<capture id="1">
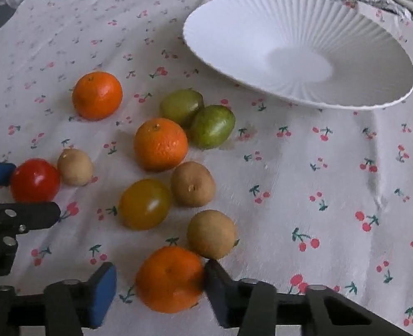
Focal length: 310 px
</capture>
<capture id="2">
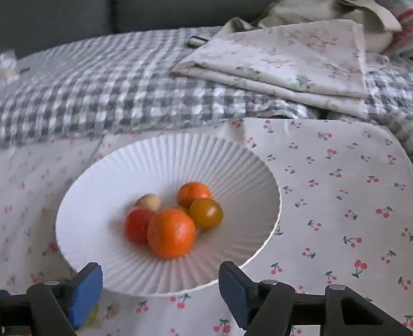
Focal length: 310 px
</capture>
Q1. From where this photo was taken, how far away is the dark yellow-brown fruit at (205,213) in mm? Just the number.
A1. 271

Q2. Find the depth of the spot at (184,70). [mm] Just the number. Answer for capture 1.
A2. 285

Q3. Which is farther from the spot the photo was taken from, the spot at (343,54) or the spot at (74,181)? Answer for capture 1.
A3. spot at (343,54)

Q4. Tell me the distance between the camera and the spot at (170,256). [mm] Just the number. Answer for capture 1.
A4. 147

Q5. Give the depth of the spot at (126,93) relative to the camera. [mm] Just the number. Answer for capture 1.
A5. 269

